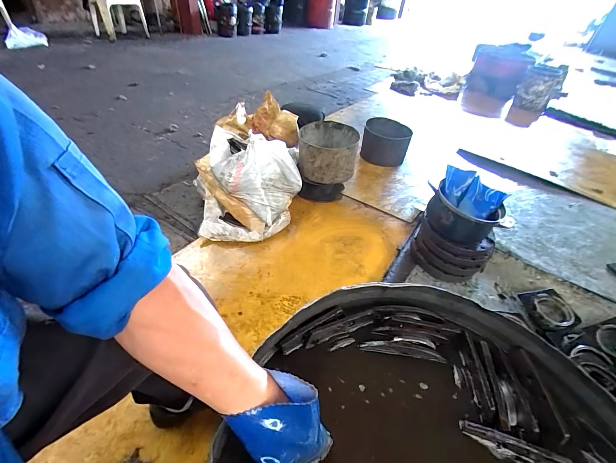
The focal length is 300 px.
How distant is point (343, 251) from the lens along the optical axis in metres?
1.249

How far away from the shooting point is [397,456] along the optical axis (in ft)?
1.398

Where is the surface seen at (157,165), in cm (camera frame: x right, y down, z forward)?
(-80.0, -35.0, 160.5)

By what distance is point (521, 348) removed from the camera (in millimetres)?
525

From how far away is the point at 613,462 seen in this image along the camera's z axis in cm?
42.5

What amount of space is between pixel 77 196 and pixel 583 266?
5.409 ft

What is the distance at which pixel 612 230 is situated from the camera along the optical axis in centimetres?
141.3

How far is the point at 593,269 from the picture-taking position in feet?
4.004

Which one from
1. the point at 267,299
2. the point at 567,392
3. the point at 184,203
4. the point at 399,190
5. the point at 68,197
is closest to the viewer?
the point at 68,197

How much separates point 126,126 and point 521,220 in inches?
90.03

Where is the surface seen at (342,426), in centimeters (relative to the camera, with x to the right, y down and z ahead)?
(5.1, 28.8, 44.7)

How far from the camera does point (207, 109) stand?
2.035 m

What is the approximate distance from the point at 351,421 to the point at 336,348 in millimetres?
115

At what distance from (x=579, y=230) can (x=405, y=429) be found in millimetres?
1523

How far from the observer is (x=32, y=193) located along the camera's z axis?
0.731ft

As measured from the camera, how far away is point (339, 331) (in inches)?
21.77

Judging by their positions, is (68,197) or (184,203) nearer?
(68,197)

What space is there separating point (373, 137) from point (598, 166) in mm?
1424

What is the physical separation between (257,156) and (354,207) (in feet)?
1.760

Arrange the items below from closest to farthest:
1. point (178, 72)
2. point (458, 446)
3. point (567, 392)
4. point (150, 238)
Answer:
point (150, 238) < point (458, 446) < point (567, 392) < point (178, 72)

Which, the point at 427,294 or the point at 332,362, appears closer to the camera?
the point at 332,362

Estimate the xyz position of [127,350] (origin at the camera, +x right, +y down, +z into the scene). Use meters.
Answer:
(-0.199, 0.131, 0.332)

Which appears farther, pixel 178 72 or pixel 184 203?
pixel 178 72
